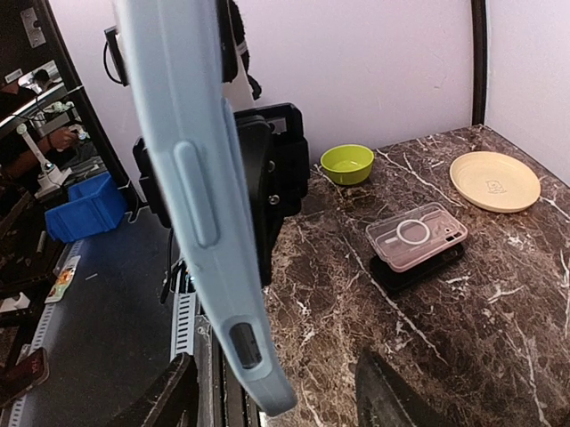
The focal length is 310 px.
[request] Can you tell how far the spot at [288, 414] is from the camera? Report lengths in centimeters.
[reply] That's 31.2 centimeters.
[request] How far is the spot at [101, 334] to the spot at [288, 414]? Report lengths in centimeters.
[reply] My estimate is 36.3 centimeters.
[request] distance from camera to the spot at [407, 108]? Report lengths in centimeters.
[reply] Depth: 72.8 centimeters.
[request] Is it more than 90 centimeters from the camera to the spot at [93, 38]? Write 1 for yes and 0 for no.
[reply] 0
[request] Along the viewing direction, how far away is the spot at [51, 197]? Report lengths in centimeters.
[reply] 103.0 centimeters, roughly.
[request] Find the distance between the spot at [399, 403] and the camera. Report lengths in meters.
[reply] Somewhere near 0.064 meters.
